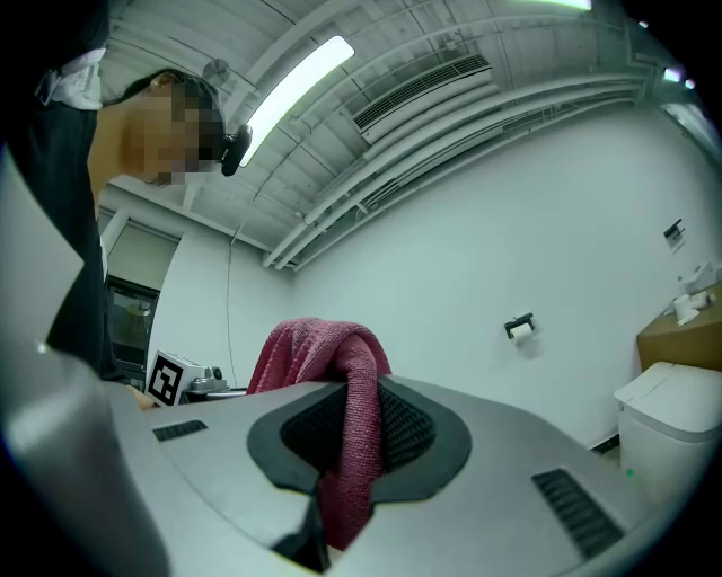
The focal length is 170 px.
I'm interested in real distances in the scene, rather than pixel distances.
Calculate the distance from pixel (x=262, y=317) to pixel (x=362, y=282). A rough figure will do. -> 1.3 m
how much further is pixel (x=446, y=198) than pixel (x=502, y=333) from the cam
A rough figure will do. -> 0.5 m
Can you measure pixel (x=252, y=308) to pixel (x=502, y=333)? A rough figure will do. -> 2.4 m
